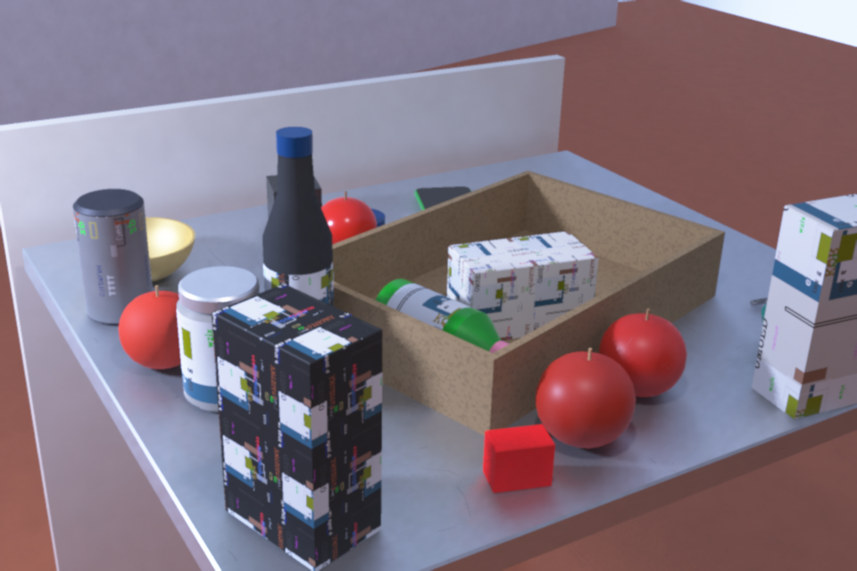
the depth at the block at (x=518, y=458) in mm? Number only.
816
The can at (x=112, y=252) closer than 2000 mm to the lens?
yes
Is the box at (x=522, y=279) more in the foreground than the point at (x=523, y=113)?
yes
